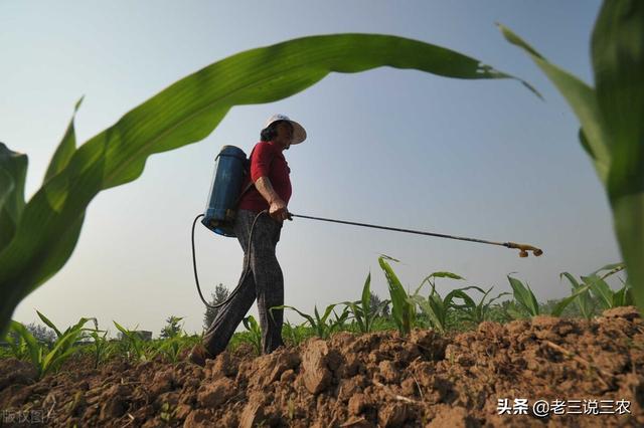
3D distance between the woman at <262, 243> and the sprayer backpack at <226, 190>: 0.49 meters
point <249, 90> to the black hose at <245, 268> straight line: 1.57 meters
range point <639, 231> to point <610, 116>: 0.29 meters
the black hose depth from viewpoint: 2.62 meters
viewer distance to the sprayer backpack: 2.76 meters
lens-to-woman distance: 2.53 meters
